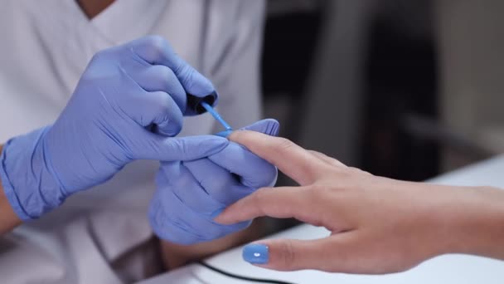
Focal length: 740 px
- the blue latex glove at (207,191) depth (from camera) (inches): 21.2
